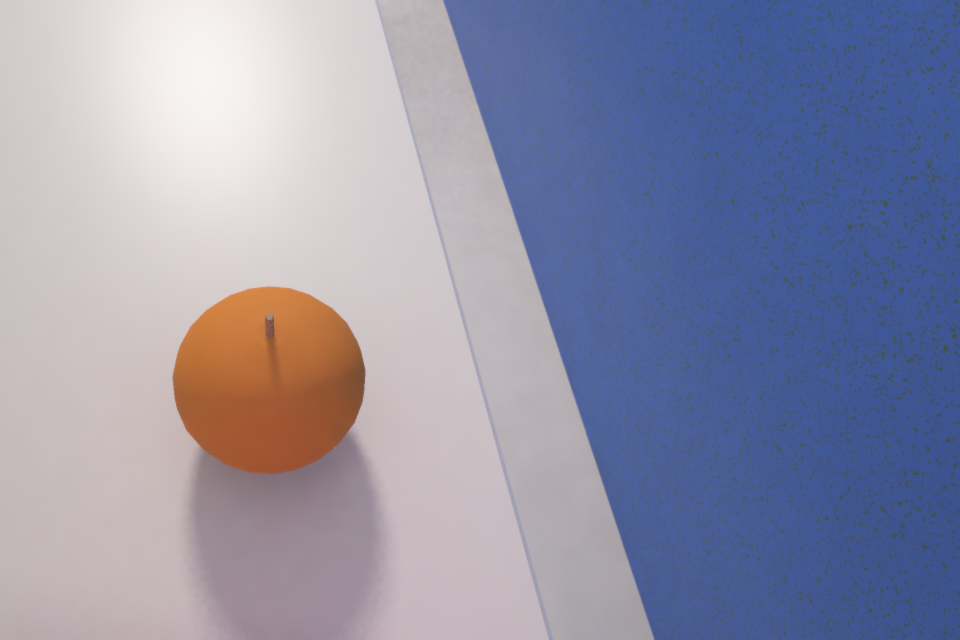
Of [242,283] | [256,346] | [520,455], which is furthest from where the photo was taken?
[520,455]

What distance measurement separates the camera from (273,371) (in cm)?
25.2

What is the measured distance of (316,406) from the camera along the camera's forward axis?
0.843 feet

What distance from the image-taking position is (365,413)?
309 millimetres

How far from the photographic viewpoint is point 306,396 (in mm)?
255

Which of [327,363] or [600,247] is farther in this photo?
[600,247]

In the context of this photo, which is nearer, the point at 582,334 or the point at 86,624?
the point at 86,624

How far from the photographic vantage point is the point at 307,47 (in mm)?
404

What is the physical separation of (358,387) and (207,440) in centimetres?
4.8

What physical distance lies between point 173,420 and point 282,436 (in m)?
0.061

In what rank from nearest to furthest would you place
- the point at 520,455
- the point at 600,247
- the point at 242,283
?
the point at 242,283 → the point at 600,247 → the point at 520,455

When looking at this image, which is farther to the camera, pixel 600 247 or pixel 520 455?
pixel 520 455

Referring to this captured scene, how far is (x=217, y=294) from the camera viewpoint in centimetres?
32.4

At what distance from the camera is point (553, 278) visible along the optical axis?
1.074 meters

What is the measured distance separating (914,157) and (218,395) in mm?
432

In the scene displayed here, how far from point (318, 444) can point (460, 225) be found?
0.914m

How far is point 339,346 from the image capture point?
0.873 ft

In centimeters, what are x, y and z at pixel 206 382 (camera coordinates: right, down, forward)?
(-8.0, 1.8, 25.2)

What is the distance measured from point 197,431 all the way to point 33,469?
6.2 cm

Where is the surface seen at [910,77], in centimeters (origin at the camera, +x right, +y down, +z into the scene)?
(24.9, -14.0, 50.2)

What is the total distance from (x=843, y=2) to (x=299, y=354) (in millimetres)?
457

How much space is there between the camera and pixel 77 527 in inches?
10.64

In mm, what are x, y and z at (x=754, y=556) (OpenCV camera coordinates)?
(225, 194, 711)
